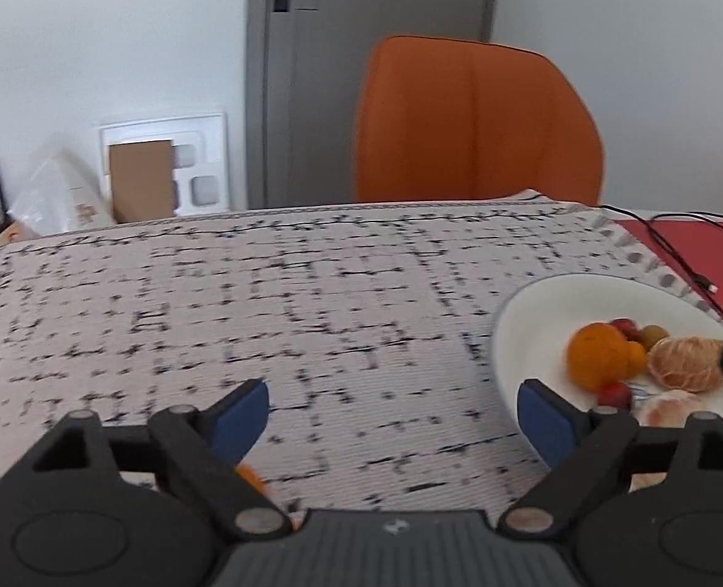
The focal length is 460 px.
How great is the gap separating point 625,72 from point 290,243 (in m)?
1.030

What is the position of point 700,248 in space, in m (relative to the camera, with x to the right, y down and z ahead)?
(0.418, -0.053, 0.457)

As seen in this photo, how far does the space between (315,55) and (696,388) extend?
1.506 meters

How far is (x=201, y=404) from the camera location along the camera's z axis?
9.33 inches

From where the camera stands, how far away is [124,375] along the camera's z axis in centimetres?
25.1

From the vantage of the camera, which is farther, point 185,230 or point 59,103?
point 59,103

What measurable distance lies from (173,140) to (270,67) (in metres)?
0.417

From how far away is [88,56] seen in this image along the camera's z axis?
1204 millimetres

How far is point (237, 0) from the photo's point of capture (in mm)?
1243

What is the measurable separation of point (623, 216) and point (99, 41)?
1.580 metres

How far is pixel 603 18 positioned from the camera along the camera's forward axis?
0.939 meters

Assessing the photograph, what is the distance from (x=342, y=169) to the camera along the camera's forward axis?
1.667 m

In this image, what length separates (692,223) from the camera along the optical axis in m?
0.518

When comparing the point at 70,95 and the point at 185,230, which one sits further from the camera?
the point at 70,95

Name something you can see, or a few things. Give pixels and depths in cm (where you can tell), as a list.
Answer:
- cloth (277, 297): 32.1 cm
- small orange (252, 477)

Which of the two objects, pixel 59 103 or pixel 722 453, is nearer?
pixel 722 453

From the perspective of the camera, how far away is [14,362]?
0.246m

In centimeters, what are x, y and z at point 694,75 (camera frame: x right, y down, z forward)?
(71.2, -46.9, 71.8)
